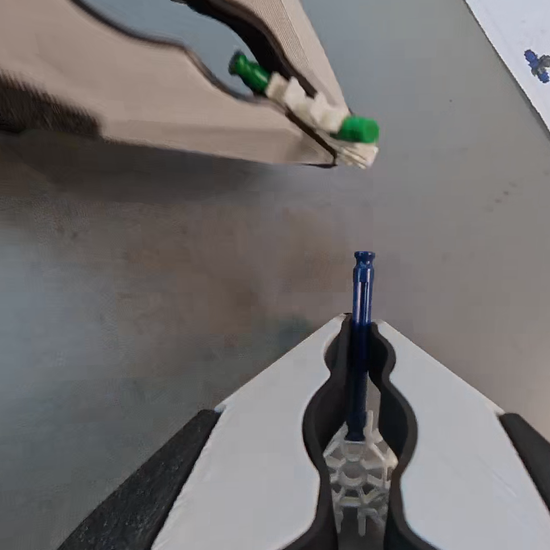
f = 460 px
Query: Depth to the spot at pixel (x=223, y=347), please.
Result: It's roughly 16.5 cm from the lens.
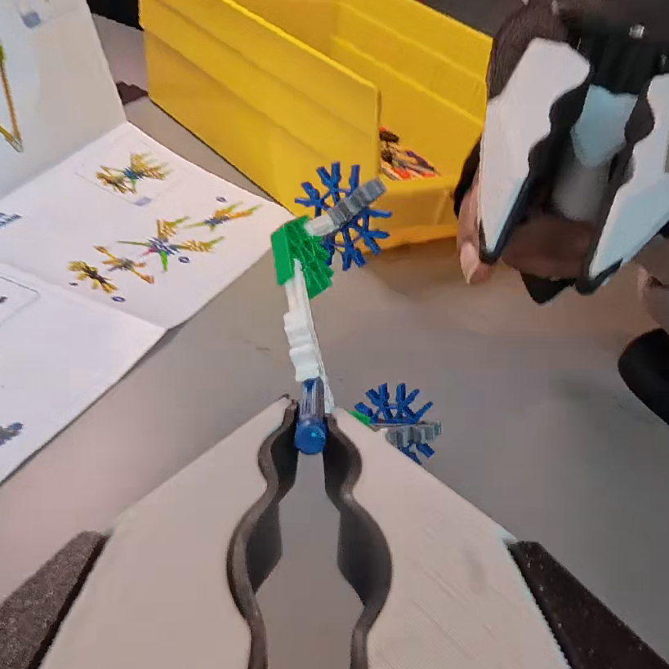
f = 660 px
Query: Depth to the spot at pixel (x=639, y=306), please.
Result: It's roughly 49.8 cm from the lens.
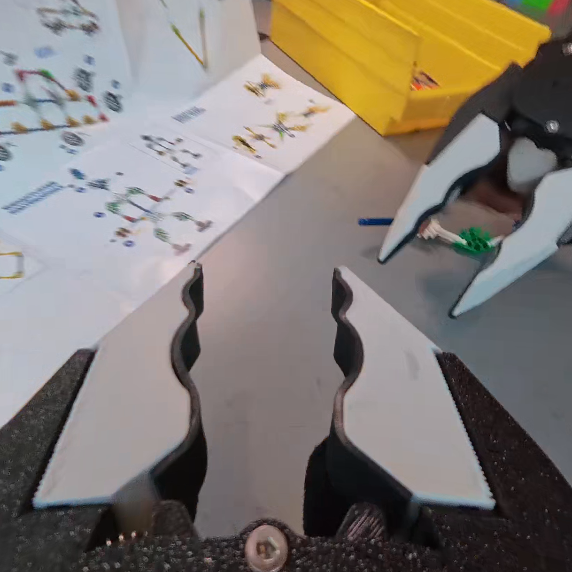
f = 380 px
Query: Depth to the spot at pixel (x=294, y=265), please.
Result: It's roughly 28.7 cm from the lens.
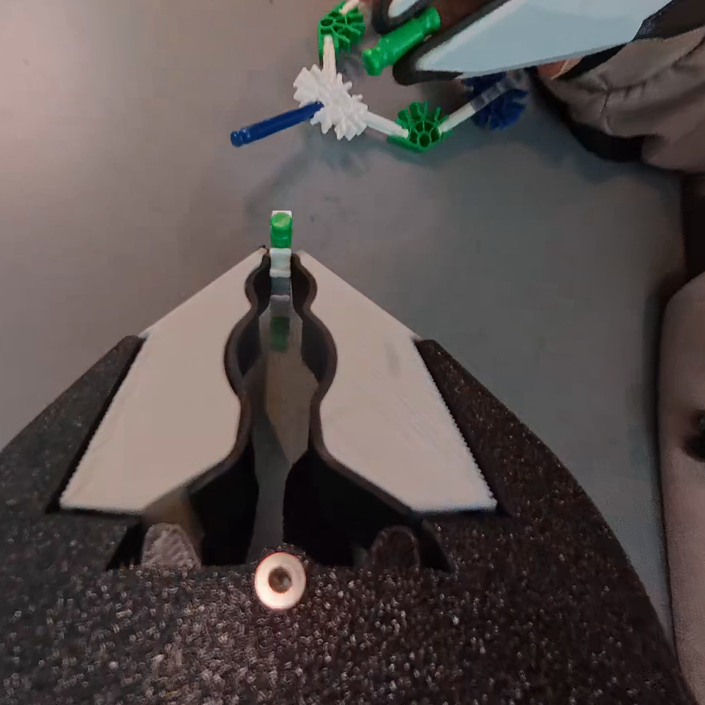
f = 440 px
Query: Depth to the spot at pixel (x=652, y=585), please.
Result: It's roughly 23.2 cm from the lens.
